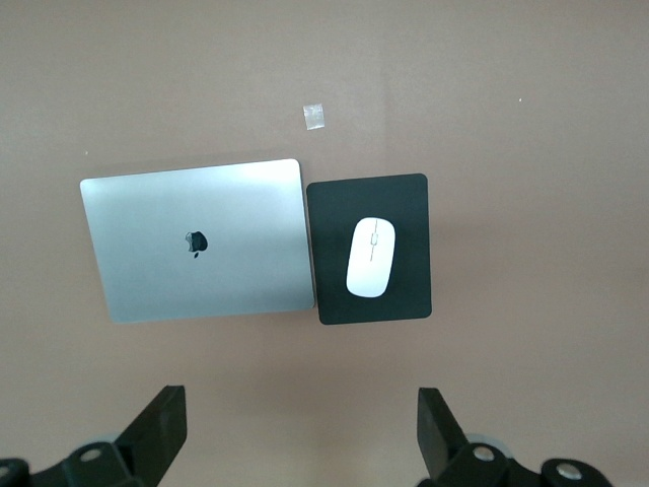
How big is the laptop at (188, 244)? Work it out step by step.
Actual size: about 30.0 cm
Endpoints: (96, 254), (307, 233)
Apparent size = sqrt((307 - 96)^2 + (254 - 233)^2) = 212 px
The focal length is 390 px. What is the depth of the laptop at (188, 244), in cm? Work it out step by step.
Distance = focal length * actual size / apparent size = 390 * 30.0 / 212 = 55.2 cm
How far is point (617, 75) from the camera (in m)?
0.49
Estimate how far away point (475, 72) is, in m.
0.49
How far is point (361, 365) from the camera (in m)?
0.59
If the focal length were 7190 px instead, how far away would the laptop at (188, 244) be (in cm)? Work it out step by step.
Distance = focal length * actual size / apparent size = 7190 * 30.0 / 212 = 1017.5 cm
